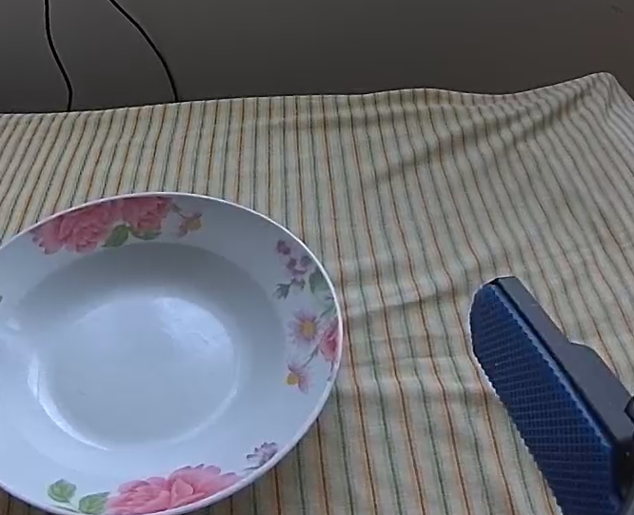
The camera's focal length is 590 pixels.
How far are the empty flowered plate near x=156, y=347 and the spot at pixel x=476, y=375 from each other?
Answer:
15.0cm.
